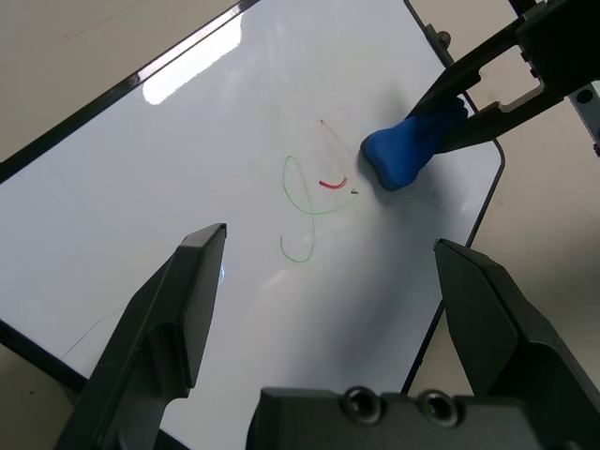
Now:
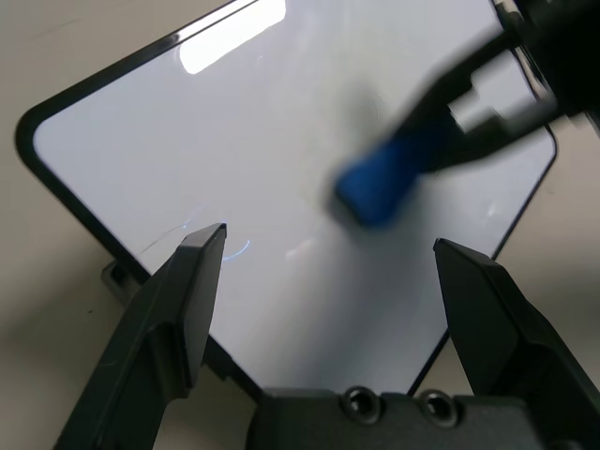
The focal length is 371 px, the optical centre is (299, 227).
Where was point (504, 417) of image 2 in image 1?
on the gripper
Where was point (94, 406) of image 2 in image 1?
on the gripper
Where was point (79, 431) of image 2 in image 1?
on the gripper
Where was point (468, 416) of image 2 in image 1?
on the gripper
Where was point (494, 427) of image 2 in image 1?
on the gripper
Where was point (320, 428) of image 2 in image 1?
on the gripper
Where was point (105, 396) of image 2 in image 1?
on the gripper
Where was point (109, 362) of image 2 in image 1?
on the gripper
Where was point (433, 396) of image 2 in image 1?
on the gripper
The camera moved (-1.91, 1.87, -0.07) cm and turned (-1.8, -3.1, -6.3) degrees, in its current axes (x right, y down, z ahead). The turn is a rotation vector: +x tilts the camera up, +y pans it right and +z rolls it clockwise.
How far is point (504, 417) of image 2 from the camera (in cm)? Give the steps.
Same point in image 1: it moves with the camera, so can't triangulate
Depth by eye: about 5.9 cm
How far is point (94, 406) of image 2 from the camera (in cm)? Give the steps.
Same point in image 1: it moves with the camera, so can't triangulate
Depth by eye: about 6.0 cm
